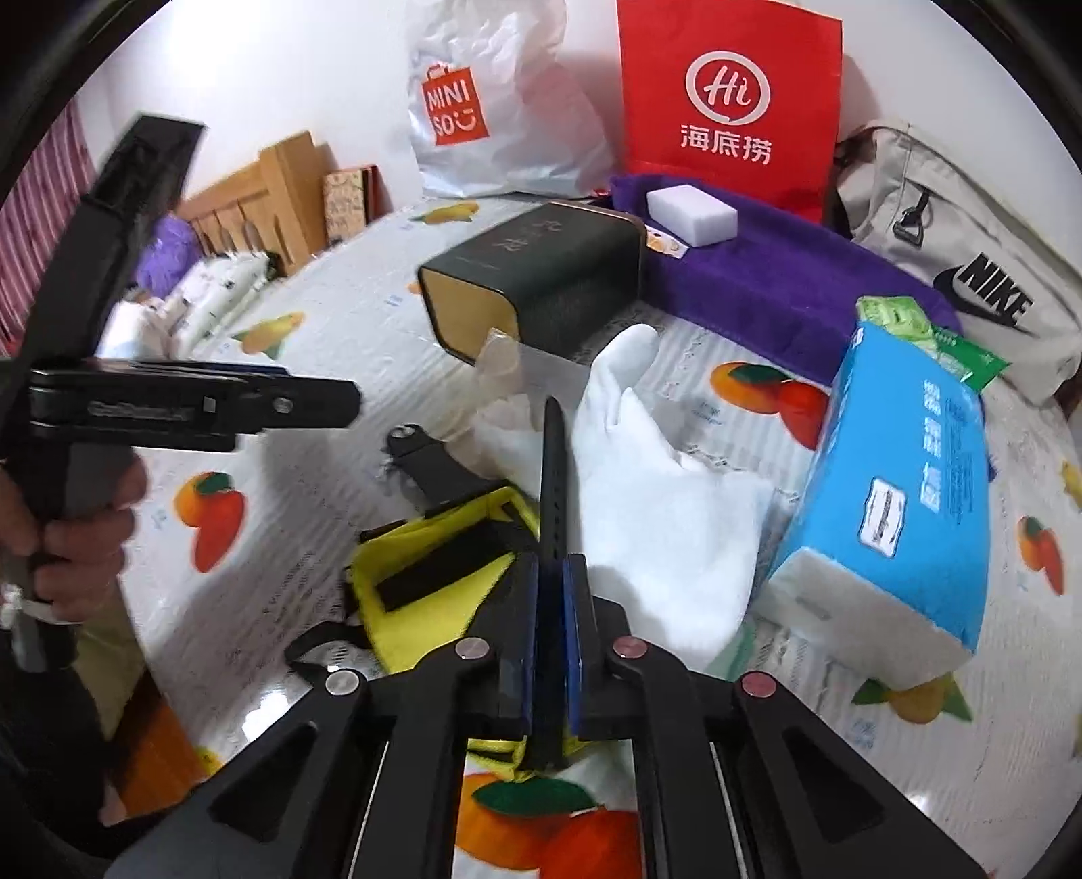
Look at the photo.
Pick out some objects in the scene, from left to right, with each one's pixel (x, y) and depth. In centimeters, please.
1. yellow black pouch: [418, 585], 14.0 cm
2. dark green tin box: [548, 277], 18.8 cm
3. white sponge: [693, 216], 29.5 cm
4. purple cloth: [786, 289], 27.4 cm

